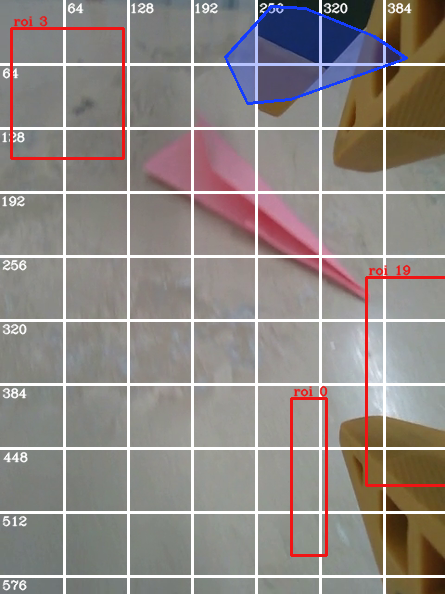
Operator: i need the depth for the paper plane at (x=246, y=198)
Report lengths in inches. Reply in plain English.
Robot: The paper plane at (x=246, y=198) is at a depth of 11.1 in.
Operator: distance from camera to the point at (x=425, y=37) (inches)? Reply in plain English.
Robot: By my estimate, the point at (x=425, y=37) is 2.3 in from the camera.
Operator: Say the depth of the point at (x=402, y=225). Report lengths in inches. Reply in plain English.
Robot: The photo places the point at (x=402, y=225) at a depth of 10.8 in.
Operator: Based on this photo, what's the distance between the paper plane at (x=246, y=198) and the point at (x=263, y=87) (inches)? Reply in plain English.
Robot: The vector from the paper plane at (x=246, y=198) to the point at (x=263, y=87) has a length of 4.0 in.
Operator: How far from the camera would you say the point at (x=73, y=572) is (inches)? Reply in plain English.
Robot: The z-distance from the camera to the point at (x=73, y=572) is 5.5 in.
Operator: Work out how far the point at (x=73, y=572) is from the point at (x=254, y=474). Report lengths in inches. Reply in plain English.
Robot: The vector from the point at (x=73, y=572) to the point at (x=254, y=474) has a length of 3.2 in.
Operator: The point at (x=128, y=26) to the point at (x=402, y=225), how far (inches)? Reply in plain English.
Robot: The real-world distance between the point at (x=128, y=26) and the point at (x=402, y=225) is approximately 18.3 in.
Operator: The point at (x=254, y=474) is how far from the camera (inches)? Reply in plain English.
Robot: The camera sees the point at (x=254, y=474) at a depth of 6.5 in.
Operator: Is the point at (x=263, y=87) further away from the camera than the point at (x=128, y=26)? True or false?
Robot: False
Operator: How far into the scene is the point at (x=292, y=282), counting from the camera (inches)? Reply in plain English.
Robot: The point at (x=292, y=282) appears at a camera distance of 9.2 in.
